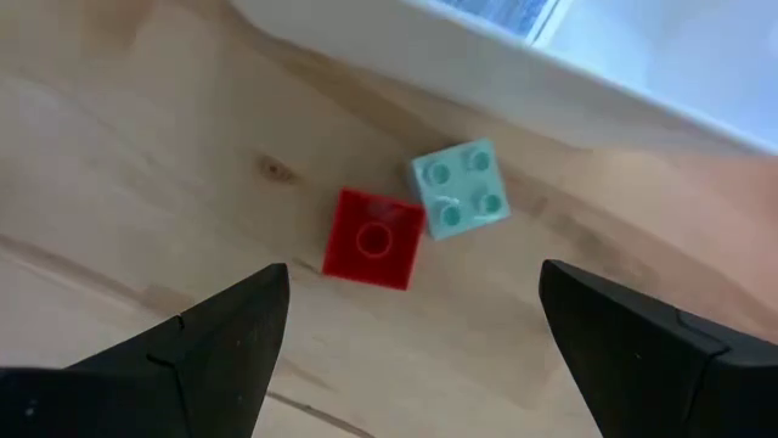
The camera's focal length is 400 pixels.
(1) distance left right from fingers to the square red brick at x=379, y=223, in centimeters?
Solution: Left by 1.3 centimeters.
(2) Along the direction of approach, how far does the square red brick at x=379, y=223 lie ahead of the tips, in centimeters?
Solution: 4.0 centimeters.
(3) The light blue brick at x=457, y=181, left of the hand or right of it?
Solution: Right.
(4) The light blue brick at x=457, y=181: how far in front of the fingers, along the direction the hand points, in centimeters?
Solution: 4.9 centimeters.
